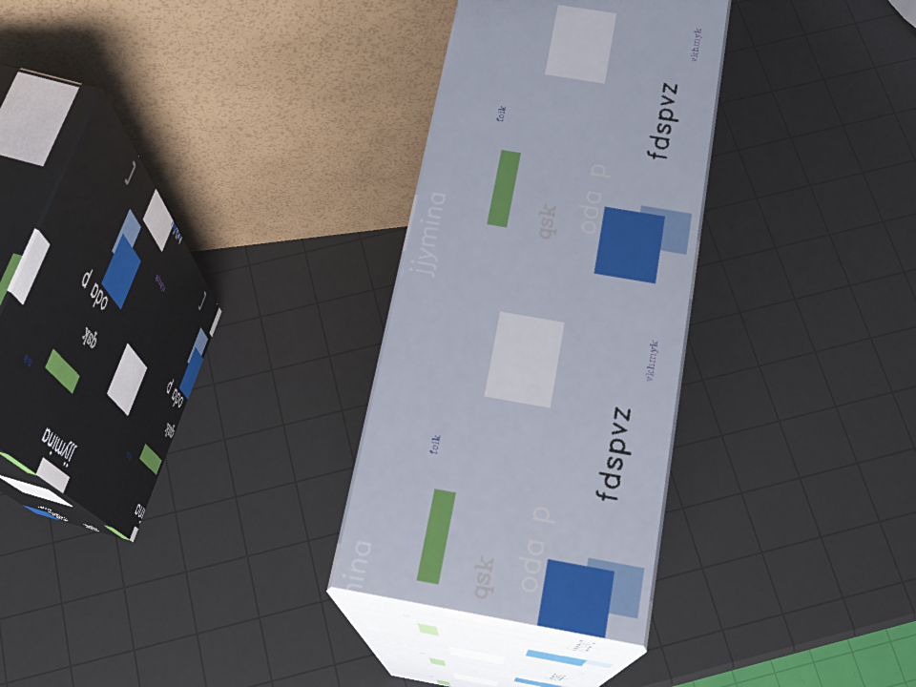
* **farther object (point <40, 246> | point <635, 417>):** Point <40, 246>
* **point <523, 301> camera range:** 26.2 cm
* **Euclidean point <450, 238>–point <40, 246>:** 12.1 cm
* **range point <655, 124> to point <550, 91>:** 2.6 cm
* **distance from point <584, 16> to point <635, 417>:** 10.0 cm
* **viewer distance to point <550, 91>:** 27.9 cm
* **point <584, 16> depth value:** 28.6 cm
